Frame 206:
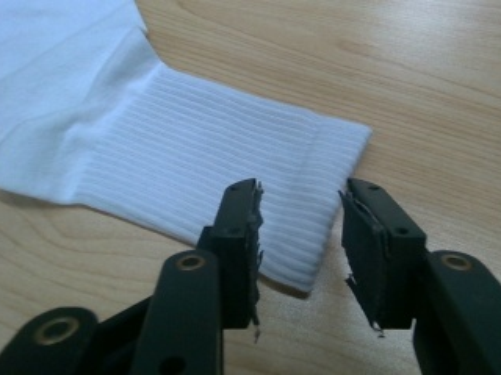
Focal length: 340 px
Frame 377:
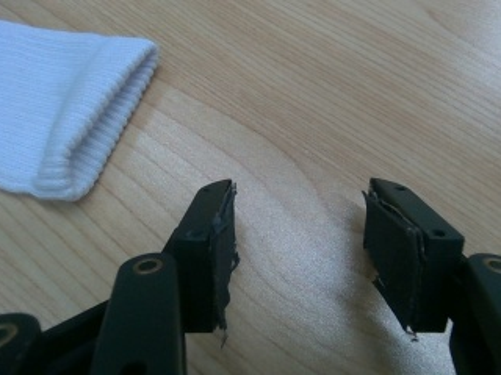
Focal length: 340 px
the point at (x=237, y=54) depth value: 14.5 centimetres
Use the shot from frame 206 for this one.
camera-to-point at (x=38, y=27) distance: 19.0 centimetres
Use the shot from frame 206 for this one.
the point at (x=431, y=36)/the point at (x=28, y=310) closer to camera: the point at (x=28, y=310)
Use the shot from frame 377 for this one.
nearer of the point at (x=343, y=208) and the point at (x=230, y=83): the point at (x=343, y=208)
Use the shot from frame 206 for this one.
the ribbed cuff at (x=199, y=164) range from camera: 14.6 centimetres
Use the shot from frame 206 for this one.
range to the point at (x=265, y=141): 14.9 centimetres
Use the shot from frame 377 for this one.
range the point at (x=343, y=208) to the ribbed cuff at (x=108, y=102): 9.1 centimetres
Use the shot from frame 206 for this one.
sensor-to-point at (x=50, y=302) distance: 12.9 centimetres
